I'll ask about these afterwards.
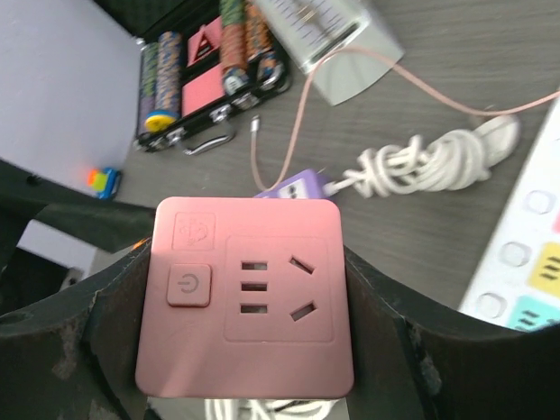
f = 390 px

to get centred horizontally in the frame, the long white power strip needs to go left.
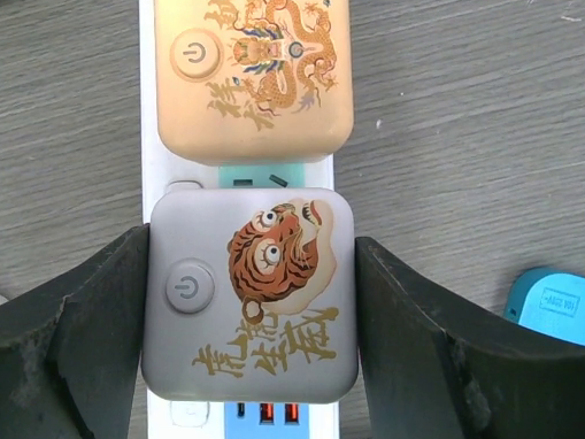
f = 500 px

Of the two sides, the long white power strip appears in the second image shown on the left.
